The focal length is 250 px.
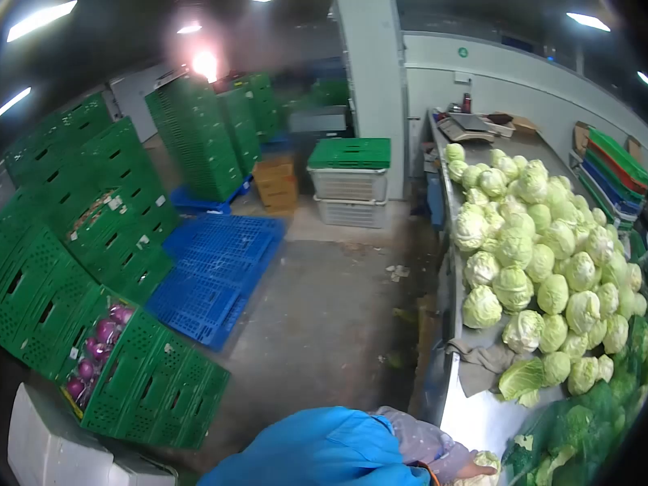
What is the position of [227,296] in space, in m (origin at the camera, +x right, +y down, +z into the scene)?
(-0.695, 0.395, 1.681)

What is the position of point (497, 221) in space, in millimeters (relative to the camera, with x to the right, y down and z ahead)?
(612, -70, 718)

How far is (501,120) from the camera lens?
148.4cm

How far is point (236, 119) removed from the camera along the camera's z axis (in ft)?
7.830

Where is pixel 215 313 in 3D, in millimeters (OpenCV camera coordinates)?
(-753, 500, 1591)

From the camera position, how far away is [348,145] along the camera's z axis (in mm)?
1897

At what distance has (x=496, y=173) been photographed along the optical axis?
2.590 feet

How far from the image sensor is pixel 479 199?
2.907ft

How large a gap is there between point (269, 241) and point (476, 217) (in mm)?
1666

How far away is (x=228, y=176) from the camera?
249.0 cm

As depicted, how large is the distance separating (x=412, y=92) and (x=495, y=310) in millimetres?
2159

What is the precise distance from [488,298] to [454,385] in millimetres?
242

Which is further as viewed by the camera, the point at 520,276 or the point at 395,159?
the point at 395,159

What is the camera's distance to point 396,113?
168.9 centimetres

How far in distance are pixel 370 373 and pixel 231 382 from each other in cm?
84.5

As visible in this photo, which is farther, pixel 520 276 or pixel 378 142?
pixel 378 142

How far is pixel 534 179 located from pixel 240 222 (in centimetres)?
226.2

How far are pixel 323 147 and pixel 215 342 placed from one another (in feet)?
5.379

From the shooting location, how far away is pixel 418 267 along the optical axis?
69.59 inches

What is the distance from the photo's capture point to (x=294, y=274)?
1.850 metres
